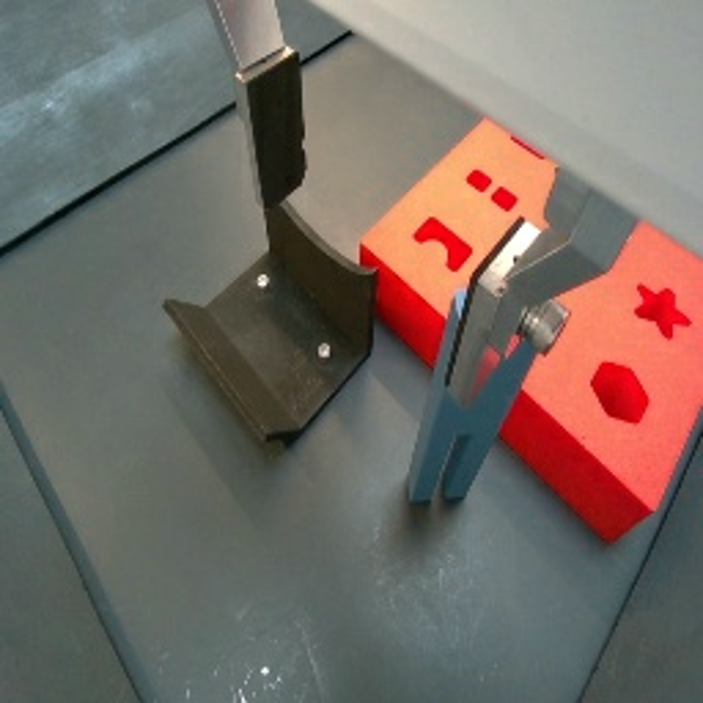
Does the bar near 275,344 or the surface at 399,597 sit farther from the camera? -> the bar near 275,344
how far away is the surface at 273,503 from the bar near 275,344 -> 0.095 m
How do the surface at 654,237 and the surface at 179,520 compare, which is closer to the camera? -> the surface at 179,520
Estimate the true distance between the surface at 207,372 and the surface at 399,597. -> 0.188 m
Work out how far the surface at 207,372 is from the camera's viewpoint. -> 0.335 m
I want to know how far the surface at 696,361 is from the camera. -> 0.283 m
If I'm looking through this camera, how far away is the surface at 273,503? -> 0.291 m
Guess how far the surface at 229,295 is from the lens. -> 0.360 m
